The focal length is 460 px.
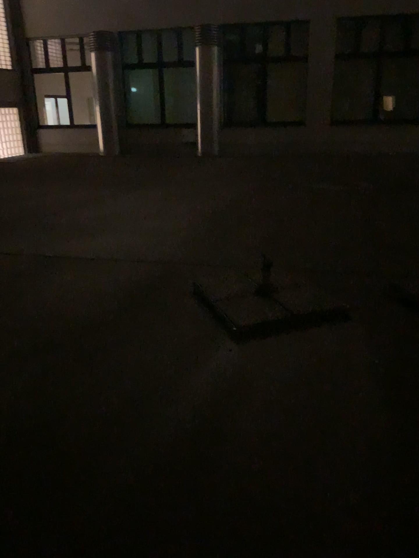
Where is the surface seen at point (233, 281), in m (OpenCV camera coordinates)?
(0.19, 0.06, 3.60)

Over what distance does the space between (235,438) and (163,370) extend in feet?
2.24

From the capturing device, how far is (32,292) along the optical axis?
371 centimetres

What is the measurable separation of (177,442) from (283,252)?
2.70 m

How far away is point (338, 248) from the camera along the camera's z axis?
4.58m

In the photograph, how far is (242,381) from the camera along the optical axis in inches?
98.3

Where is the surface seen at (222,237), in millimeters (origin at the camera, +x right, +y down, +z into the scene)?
(150, -379, 4977)

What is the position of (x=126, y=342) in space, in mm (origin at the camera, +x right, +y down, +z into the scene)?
(-517, 438, 2926)

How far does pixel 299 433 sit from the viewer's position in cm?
210

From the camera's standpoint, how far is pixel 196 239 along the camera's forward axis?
4926 mm

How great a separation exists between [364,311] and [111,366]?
1.77m

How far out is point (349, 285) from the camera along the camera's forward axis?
3.67 metres

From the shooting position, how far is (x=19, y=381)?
2555 mm

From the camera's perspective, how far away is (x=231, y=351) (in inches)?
110

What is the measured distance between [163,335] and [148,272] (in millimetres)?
1158

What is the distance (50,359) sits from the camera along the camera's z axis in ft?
9.04
